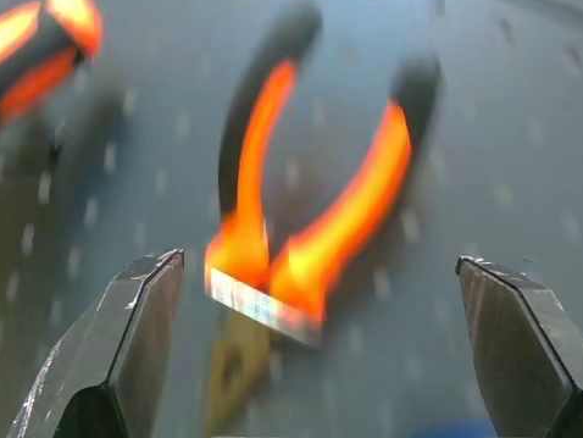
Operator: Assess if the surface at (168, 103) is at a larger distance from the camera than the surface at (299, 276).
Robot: Yes
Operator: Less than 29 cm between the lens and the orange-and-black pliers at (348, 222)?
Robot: Yes
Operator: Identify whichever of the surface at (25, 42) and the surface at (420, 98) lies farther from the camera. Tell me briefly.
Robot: It would be the surface at (420, 98).
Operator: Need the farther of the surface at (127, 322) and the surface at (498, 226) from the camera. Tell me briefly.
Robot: That would be the surface at (498, 226).
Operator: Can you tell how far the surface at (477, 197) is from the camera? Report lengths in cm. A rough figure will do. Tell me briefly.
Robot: Its depth is about 18 cm.
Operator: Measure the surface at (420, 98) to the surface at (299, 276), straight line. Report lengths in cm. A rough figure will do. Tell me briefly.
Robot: The distance is about 8 cm.
